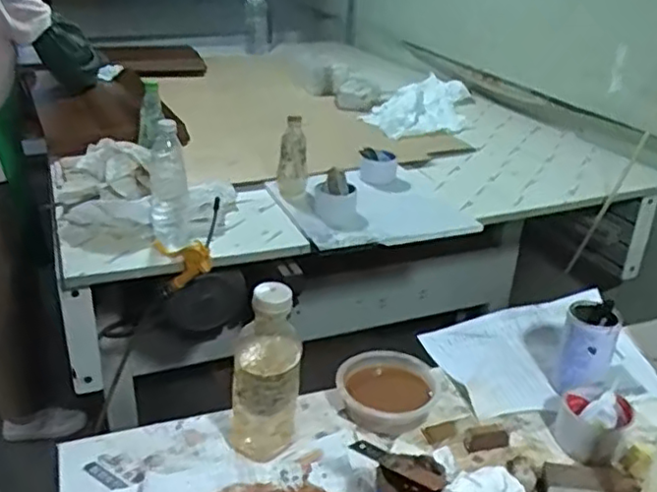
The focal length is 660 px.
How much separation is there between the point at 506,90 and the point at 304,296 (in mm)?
1008

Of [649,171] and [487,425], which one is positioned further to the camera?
[649,171]

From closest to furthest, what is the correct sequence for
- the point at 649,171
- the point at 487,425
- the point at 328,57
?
1. the point at 487,425
2. the point at 649,171
3. the point at 328,57

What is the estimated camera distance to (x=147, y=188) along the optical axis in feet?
4.01

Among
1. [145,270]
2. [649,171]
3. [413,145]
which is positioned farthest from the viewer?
[413,145]

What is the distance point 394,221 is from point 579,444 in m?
0.64

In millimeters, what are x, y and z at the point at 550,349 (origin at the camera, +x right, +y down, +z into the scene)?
(319, 149, 953)

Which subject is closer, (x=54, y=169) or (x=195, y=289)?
(x=195, y=289)

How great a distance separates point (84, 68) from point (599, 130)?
1.44 meters

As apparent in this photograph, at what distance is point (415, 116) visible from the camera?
1.89m

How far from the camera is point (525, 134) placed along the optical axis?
73.20 inches

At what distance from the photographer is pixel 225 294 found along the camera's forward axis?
4.055 feet

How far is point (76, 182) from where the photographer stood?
52.41 inches

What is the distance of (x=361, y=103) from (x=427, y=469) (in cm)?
152.4

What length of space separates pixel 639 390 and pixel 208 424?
0.58 metres

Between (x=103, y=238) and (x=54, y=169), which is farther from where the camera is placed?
(x=54, y=169)

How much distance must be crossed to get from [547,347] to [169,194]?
27.28 inches

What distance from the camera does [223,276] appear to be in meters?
1.20

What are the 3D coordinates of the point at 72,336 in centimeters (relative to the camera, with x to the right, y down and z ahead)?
(-44.2, 15.5, 114.6)

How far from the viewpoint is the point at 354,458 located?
2.445 feet

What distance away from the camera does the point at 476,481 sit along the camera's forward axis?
0.69 metres

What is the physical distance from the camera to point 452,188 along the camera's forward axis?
1.50 m

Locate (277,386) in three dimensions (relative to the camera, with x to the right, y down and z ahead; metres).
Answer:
(-0.054, 0.150, 0.710)
